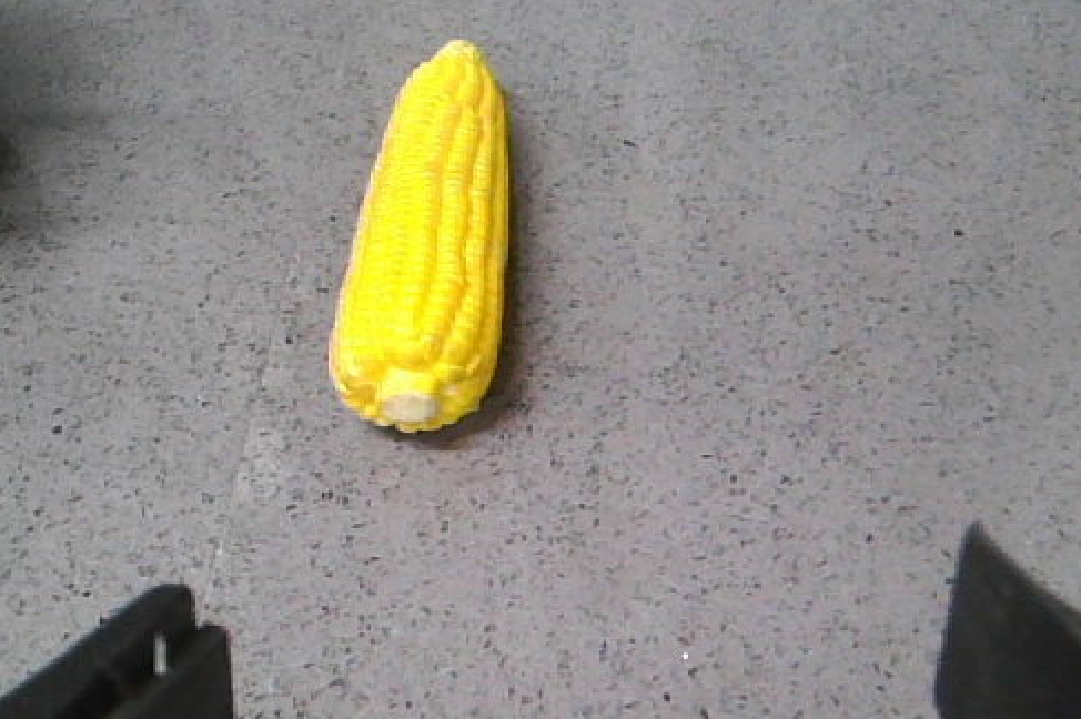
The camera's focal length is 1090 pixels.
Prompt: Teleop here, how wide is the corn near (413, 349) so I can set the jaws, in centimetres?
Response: about 4.7 cm

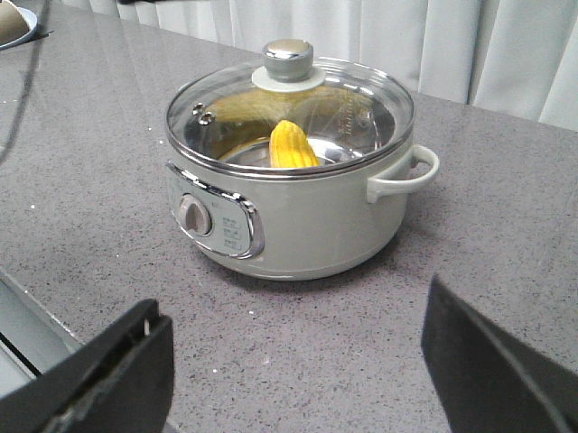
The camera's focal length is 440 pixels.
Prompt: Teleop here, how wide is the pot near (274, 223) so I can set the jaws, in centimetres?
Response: about 24.2 cm

